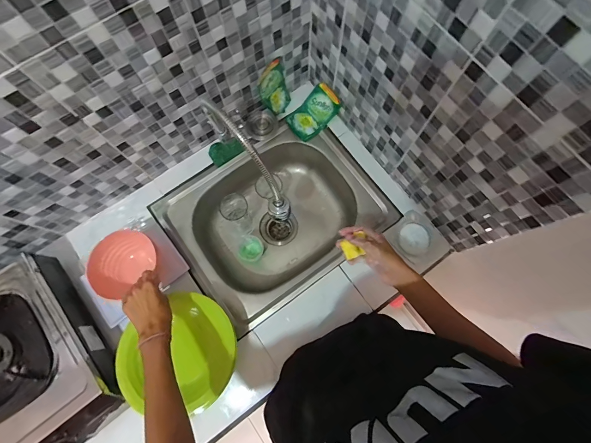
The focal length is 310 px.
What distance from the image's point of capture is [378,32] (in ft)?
1.718

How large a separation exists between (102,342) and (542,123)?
0.856 meters

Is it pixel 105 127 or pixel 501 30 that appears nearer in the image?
pixel 501 30

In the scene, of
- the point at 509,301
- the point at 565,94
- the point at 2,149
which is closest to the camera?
the point at 565,94

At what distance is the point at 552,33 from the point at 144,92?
599 mm

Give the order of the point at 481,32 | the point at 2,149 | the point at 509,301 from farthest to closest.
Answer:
the point at 509,301 > the point at 2,149 > the point at 481,32

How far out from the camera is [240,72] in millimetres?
668

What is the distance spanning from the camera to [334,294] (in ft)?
2.448

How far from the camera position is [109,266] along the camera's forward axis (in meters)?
0.670

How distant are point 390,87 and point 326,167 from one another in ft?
0.968

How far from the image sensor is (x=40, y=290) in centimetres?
61.7

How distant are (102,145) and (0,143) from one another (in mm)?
151

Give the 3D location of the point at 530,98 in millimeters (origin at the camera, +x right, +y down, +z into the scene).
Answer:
(286, -149, 375)

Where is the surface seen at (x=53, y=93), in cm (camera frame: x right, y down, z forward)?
(-36.9, -19.5, 46.9)

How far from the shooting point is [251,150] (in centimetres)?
48.7

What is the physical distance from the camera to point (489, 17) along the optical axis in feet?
1.170

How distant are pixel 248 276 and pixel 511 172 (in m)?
0.647

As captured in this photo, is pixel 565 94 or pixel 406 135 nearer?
pixel 565 94

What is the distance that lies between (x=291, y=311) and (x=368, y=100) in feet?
1.692

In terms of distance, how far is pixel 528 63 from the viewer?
35.2 centimetres

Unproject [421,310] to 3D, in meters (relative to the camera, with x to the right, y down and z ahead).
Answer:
(0.220, 0.155, 0.538)

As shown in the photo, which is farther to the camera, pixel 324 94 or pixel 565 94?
pixel 324 94

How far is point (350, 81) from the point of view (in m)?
0.684
